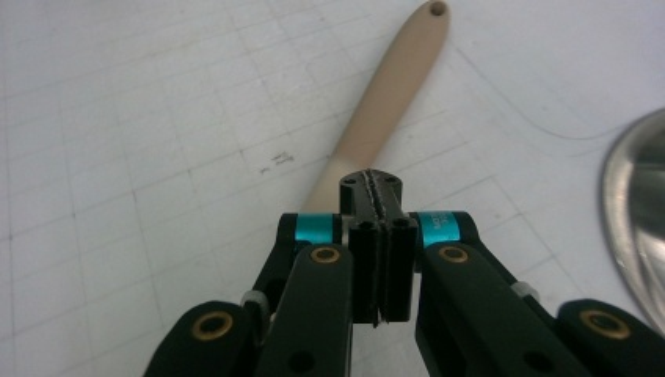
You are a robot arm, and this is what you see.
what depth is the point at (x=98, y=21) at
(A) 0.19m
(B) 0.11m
A
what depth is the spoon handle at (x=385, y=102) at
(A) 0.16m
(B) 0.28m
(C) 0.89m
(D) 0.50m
A
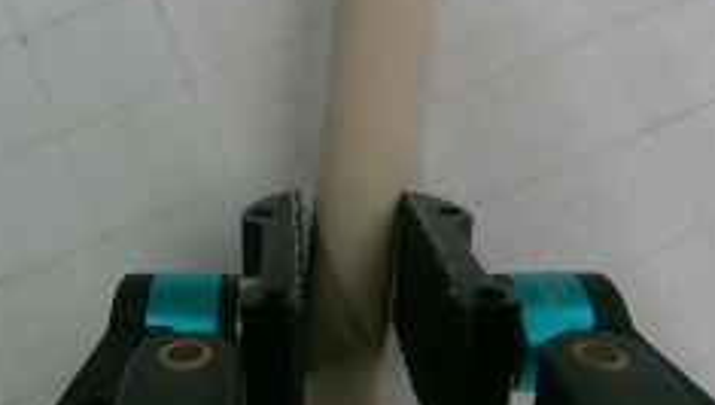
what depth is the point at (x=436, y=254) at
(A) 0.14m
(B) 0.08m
B
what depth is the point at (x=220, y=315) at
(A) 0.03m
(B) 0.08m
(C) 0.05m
B
